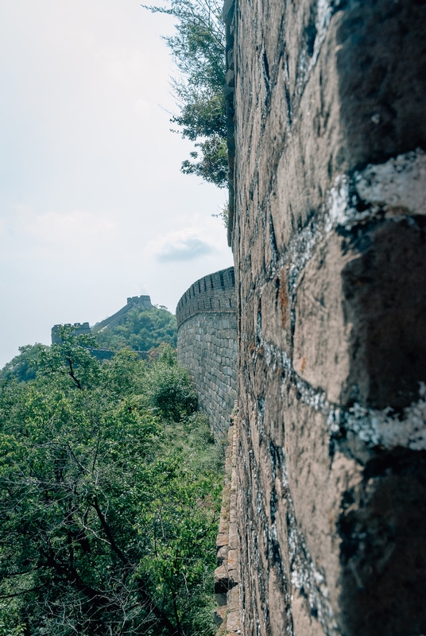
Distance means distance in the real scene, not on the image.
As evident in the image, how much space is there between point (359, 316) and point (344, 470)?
0.16m

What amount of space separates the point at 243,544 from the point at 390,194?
181cm

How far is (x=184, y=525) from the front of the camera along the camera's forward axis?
435 centimetres

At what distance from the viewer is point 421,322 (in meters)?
0.32

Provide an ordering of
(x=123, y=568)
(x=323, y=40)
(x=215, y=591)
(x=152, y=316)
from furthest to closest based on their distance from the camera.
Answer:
(x=152, y=316)
(x=123, y=568)
(x=215, y=591)
(x=323, y=40)

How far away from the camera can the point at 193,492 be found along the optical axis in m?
4.97

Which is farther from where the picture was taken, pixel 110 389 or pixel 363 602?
pixel 110 389

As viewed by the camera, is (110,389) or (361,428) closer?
(361,428)

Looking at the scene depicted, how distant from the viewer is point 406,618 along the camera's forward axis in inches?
12.3

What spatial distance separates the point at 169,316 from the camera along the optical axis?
143 feet

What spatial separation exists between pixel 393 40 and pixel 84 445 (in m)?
6.21

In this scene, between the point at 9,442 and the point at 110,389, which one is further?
the point at 110,389

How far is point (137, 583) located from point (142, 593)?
126 mm

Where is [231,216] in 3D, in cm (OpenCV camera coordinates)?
(19, -106, 386)

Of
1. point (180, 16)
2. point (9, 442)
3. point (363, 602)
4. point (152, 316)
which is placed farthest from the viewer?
point (152, 316)

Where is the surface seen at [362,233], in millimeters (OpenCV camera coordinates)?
(140, -80, 349)

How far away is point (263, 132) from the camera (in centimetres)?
89

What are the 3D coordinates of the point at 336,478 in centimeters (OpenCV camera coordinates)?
(13, 16, 38)

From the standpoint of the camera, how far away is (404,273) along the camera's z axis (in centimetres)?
32

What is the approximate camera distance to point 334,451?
39cm

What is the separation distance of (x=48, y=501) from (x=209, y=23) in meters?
10.1

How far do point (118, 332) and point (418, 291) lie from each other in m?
39.2

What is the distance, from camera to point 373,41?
1.10 ft
